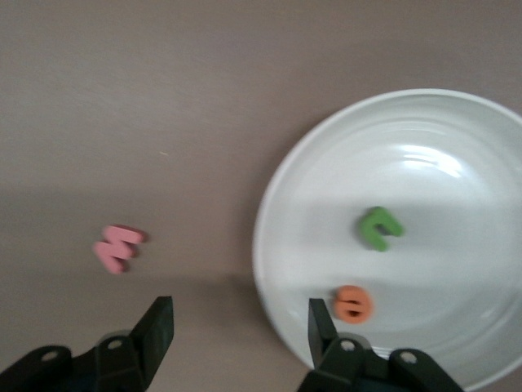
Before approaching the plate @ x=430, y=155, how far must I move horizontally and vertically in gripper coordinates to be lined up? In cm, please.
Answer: It's 11.9 centimeters to the right and 8.2 centimeters up in the gripper's frame.
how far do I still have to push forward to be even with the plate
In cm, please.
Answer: Around 4.8 centimeters forward.
